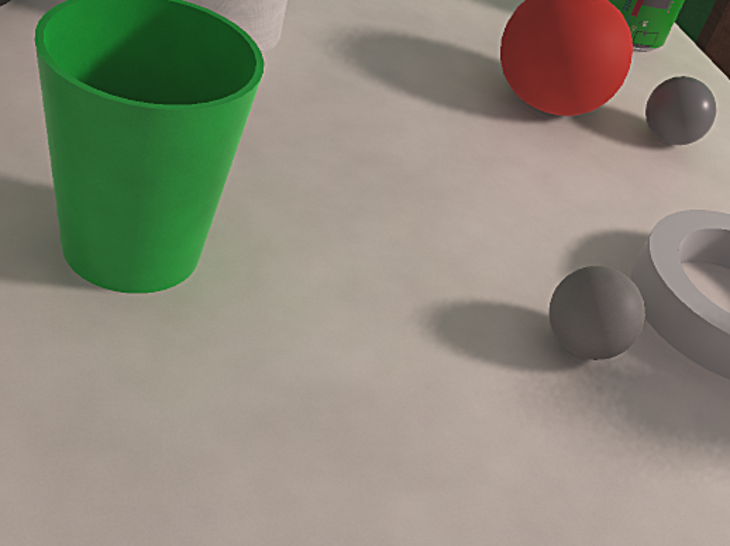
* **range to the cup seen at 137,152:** 37 cm
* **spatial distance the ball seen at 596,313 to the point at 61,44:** 25 cm
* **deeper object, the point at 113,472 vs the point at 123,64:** the point at 123,64
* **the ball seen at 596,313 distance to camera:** 43 cm
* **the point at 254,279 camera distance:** 45 cm
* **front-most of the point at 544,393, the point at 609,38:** the point at 544,393
